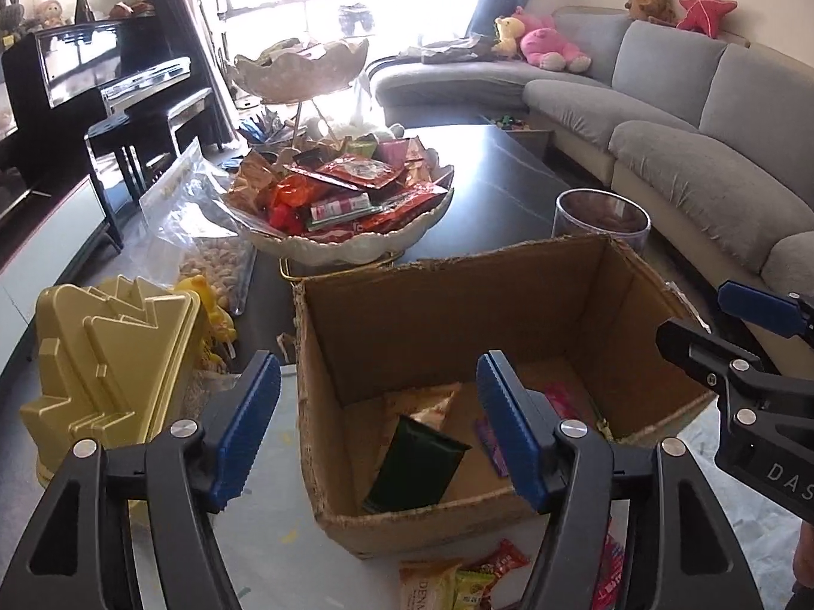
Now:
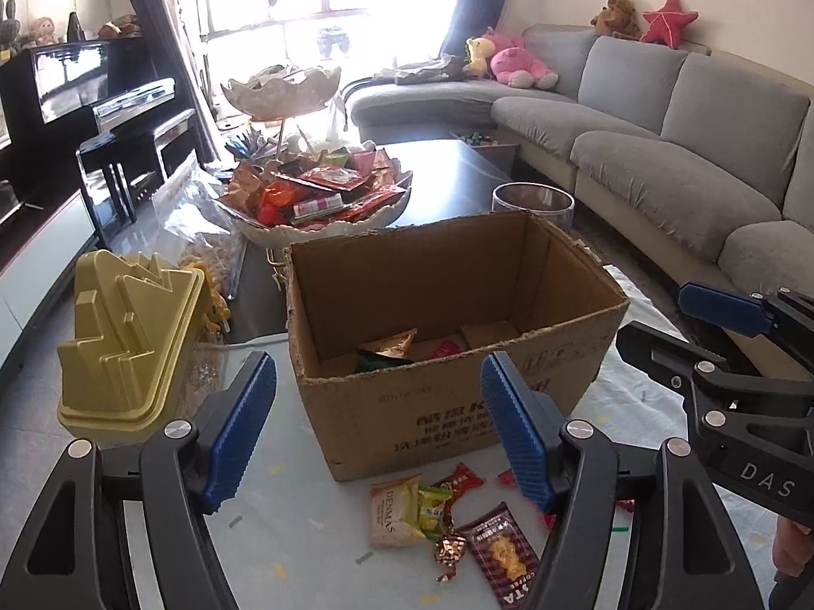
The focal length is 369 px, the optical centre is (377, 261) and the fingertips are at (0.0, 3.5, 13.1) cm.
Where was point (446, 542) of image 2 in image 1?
out of view
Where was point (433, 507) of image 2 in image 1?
[471, 594]
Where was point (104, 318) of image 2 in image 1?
[71, 373]
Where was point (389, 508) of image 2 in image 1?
[421, 601]
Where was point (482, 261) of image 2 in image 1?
[547, 295]
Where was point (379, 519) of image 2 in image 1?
out of view
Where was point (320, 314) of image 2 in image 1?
[341, 357]
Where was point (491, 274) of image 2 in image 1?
[553, 310]
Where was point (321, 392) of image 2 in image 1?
[340, 529]
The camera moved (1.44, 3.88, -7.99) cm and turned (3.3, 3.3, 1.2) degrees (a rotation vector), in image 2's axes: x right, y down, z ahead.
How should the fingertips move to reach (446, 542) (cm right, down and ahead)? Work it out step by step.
Same point in image 1: out of view, so can't triangulate
Depth by eye ≈ 20.5 cm
Right of the camera ≈ 4.9 cm
Down from the camera ≈ 20.2 cm
Offset = (right, down, depth) − fingertips = (4.9, 20.2, 20.5) − (0.0, 3.5, 13.1) = (4.9, 16.7, 7.4) cm
Between the fingers? no
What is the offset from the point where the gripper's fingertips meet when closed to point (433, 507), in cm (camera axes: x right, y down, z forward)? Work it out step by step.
Same point in image 1: (471, 594)
Lens distortion: too large to triangulate
Depth by eye ≈ 23.1 cm
Right of the camera ≈ 4.2 cm
Down from the camera ≈ 18.5 cm
Offset = (right, down, depth) − fingertips = (4.2, 18.5, 23.1) − (0.0, 3.5, 13.1) = (4.2, 15.0, 10.0) cm
Between the fingers? no
